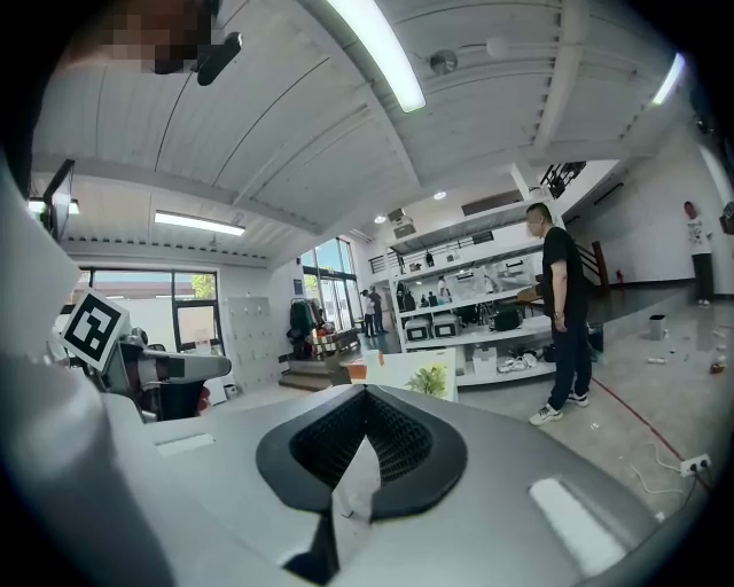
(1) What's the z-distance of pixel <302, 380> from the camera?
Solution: 9.3 ft
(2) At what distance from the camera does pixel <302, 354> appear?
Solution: 12.7 ft
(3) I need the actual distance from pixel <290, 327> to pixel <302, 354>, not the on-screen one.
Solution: 2.6 ft
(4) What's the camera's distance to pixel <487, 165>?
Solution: 5.6 ft
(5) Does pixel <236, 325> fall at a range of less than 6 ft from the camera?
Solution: No
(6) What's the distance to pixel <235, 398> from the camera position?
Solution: 7.8 ft
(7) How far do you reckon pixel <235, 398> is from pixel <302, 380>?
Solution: 4.2 ft
